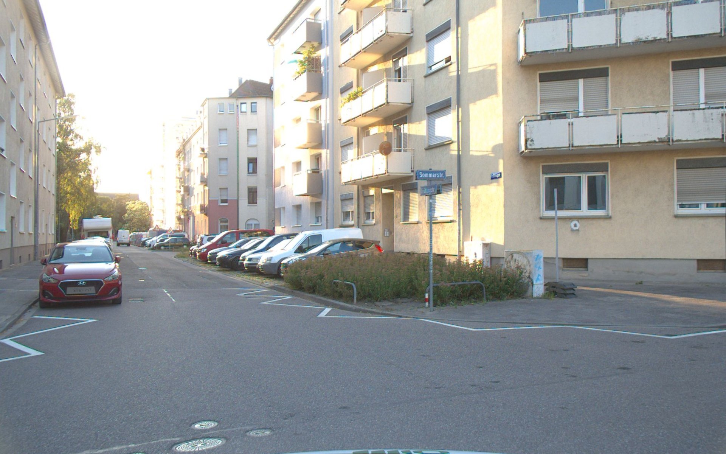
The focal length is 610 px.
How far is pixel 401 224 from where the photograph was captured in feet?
87.9

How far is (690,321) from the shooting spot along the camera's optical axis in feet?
37.0

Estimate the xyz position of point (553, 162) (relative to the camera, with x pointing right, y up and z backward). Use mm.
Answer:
(5859, 1837, -19372)

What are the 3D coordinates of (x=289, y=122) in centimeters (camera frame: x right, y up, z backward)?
(-547, 662, -4220)

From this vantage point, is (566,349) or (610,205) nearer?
(566,349)

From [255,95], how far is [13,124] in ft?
161

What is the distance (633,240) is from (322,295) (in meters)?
9.73

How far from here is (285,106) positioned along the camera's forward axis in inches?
1700

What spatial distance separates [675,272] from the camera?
59.9 ft

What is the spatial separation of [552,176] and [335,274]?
10.7m

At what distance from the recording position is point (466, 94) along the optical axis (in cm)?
2194

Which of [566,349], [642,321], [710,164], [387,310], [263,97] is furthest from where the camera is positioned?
[263,97]

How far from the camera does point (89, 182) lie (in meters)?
70.0

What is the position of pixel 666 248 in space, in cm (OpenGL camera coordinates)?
(893, -71, -1835)

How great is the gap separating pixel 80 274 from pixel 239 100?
63541 mm

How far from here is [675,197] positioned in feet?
59.8

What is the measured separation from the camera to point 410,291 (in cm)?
1547

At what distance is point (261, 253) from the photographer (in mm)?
25715

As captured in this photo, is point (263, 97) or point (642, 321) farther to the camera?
point (263, 97)

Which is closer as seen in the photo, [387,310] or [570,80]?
[387,310]

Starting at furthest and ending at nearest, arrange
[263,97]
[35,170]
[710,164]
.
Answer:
[263,97] → [35,170] → [710,164]

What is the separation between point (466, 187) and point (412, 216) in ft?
14.8

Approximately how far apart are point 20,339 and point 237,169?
2608 inches
